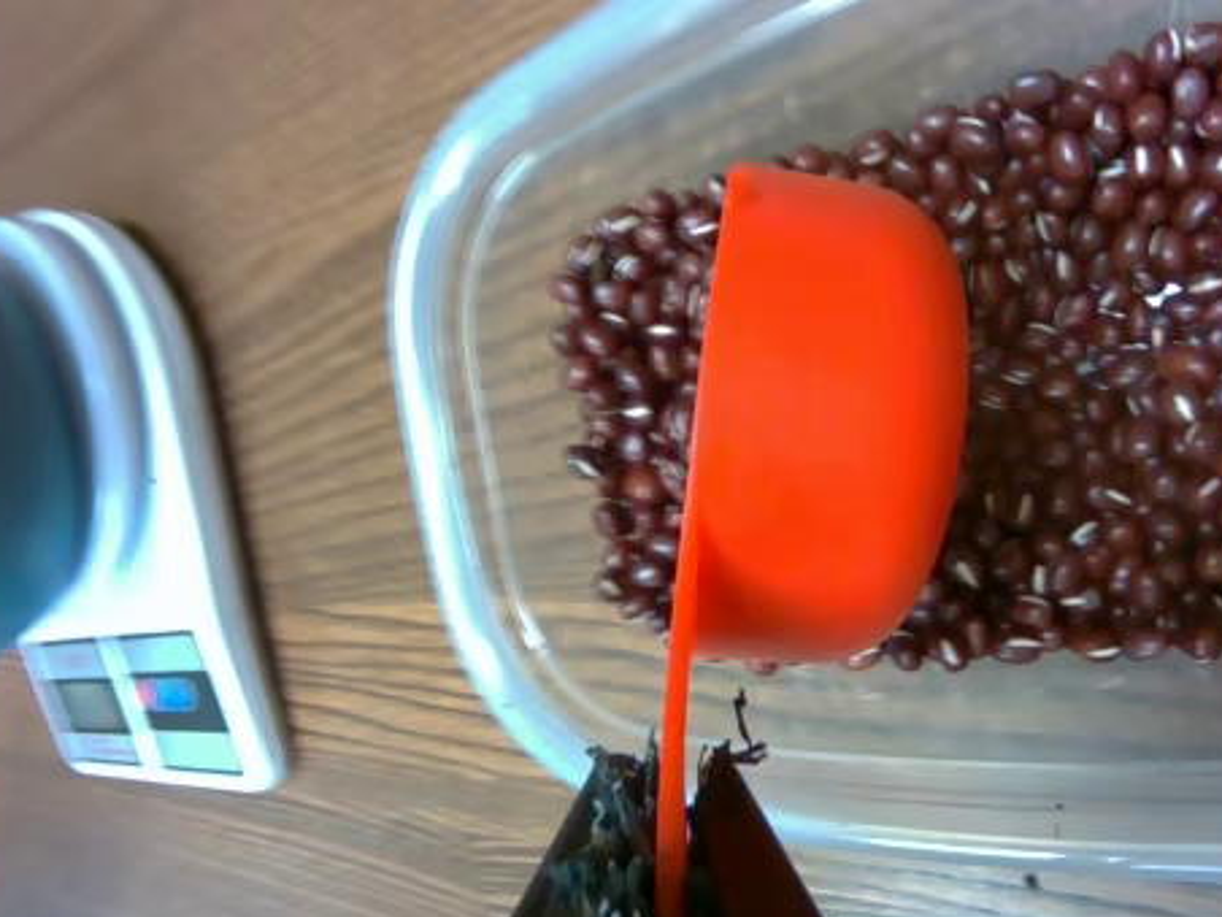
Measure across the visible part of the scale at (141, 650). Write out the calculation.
Physical size: about 21.6 cm
Edge pixels: (44, 211), (172, 784)
Size in pixels = sqrt((172 - 44)^2 + (784 - 211)^2) = 587 px
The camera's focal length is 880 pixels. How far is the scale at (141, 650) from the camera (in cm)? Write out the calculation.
Depth = focal length * physical size / size in pixels = 880 * 21.6 / 587 = 32.4 cm
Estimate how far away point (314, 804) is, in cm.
31.2
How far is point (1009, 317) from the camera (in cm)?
14.5
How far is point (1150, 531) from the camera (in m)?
0.133
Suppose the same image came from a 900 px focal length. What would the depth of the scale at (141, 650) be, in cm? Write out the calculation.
Depth = focal length * physical size / size in pixels = 900 * 21.6 / 587 = 33.1 cm
